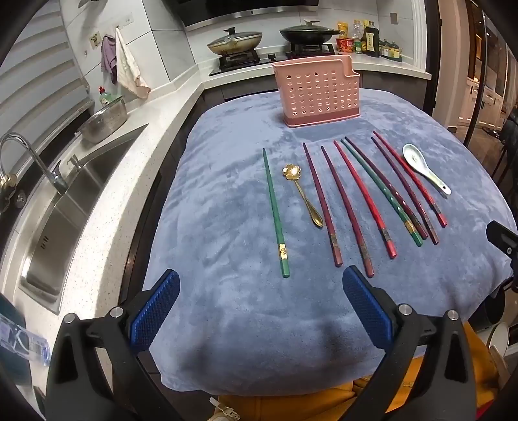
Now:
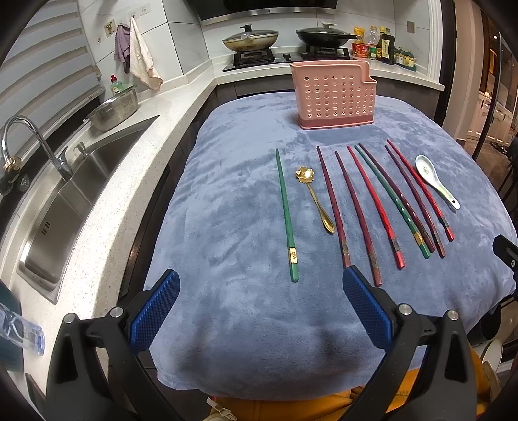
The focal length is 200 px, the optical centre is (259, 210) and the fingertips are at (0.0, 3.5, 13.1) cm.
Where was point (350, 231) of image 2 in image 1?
[339, 224]
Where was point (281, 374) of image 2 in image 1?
[277, 369]
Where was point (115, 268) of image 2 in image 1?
[113, 275]
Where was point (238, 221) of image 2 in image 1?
[228, 222]
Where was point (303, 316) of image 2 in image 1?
[296, 311]
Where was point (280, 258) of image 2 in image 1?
[271, 255]
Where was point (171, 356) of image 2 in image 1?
[171, 357]
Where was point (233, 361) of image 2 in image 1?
[230, 359]
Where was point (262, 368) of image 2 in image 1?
[258, 364]
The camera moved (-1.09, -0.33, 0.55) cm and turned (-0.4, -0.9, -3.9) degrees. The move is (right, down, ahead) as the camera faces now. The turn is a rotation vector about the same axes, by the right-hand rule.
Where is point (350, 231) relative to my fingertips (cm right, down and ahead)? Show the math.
In image 1: (339, 224)
Lens distortion: small
Corrected for the turn = (339, 224) rotated by (0.4, 0.9, 3.9) degrees = (342, 228)
Shift in x = 342 - 350 = -8 px, too small to triangulate
Estimated depth ~ 23.1 cm
Right of the camera ~ 11.4 cm
Down from the camera ~ 2.7 cm
Offset = (right, down, depth) - fingertips = (11.4, 2.7, 23.1) - (0.0, 3.5, 13.1) = (11.4, -0.8, 10.0) cm
If I closed now, would that point be between the fingertips? no
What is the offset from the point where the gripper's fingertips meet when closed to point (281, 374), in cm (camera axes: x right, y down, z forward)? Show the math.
In image 1: (277, 369)
Lens distortion: too large to triangulate
Estimated depth ~ 13.7 cm
Right of the camera ~ 2.0 cm
Down from the camera ~ 15.1 cm
Offset = (right, down, depth) - fingertips = (2.0, 15.1, 13.7) - (0.0, 3.5, 13.1) = (2.0, 11.6, 0.6) cm
If I closed now, would that point be between the fingertips? no
